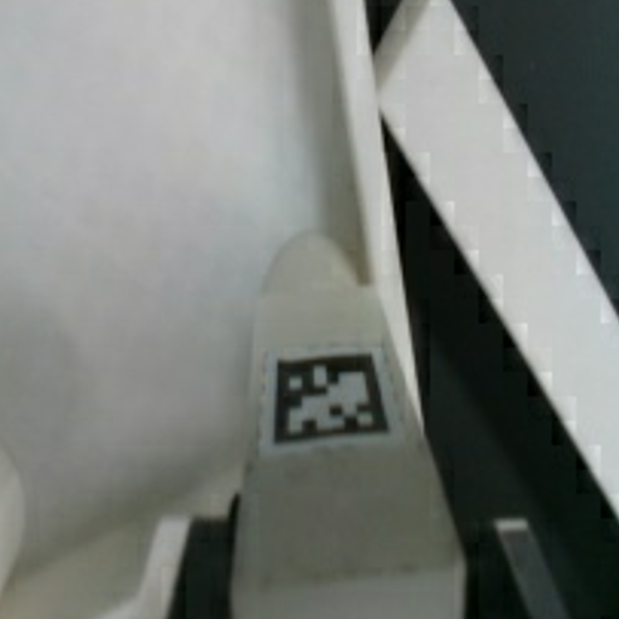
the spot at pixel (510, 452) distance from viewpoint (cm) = 17.0
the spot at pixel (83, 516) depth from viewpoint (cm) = 15.1
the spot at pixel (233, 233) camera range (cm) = 14.1
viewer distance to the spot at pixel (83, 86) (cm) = 13.0
